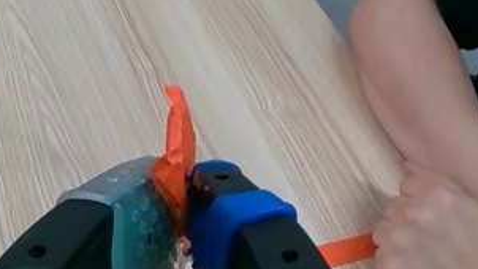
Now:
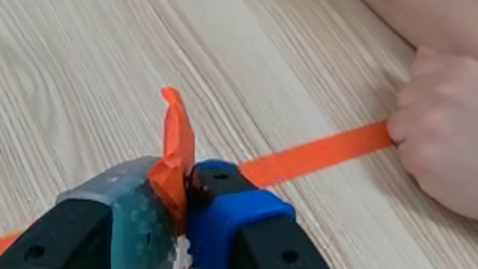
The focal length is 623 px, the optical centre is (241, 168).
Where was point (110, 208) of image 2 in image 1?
on the gripper
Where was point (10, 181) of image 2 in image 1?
hidden
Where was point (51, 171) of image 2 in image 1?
hidden
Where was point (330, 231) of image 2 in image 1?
out of view
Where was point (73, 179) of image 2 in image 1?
out of view
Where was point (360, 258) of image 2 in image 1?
out of view
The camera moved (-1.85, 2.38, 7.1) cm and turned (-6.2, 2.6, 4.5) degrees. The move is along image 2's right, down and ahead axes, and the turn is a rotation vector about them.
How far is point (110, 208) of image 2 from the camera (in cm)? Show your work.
In image 1: it moves with the camera, so can't triangulate
Depth ≈ 10.3 cm
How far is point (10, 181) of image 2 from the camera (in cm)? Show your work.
In image 1: hidden, so can't triangulate
Depth ≈ 31.7 cm
